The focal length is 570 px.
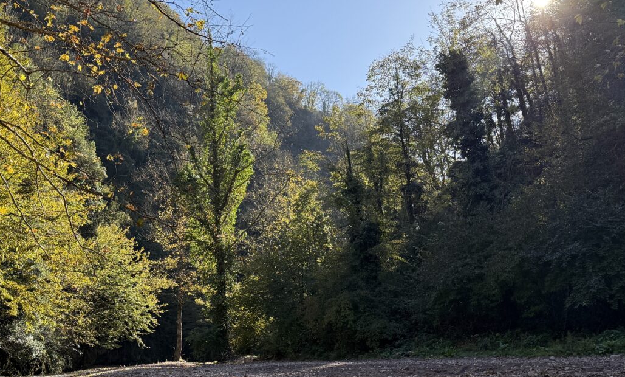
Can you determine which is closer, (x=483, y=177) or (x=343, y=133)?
(x=483, y=177)

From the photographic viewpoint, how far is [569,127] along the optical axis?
69.6 feet

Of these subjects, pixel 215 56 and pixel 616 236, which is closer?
pixel 215 56

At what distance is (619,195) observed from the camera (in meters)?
18.4

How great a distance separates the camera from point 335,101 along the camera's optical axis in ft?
234

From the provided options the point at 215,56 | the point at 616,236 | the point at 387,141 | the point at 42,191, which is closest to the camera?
the point at 215,56

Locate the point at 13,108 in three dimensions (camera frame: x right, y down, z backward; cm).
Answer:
(-698, -187, -1264)

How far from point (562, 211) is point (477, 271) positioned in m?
3.19

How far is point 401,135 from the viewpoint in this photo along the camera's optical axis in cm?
3287

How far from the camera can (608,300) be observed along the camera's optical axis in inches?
674

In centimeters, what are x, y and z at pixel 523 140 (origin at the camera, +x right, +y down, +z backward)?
(995, -229, -2864)

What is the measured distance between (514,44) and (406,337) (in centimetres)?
1898

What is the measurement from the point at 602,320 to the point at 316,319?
29.4 feet

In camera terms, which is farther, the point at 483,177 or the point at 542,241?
the point at 483,177

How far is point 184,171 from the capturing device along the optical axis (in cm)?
2547

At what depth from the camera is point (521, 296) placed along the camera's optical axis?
19.2 metres

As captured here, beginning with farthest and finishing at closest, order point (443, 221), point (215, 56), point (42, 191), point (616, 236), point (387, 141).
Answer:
point (387, 141) → point (443, 221) → point (616, 236) → point (42, 191) → point (215, 56)

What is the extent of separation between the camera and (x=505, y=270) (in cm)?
1921

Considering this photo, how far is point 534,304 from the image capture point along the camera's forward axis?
1915 cm

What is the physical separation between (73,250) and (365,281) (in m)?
10.9

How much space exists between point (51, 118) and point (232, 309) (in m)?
11.3

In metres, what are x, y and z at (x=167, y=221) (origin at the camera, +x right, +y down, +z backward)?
(-1.39, 0.32, -5.37)

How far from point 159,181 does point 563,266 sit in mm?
21379
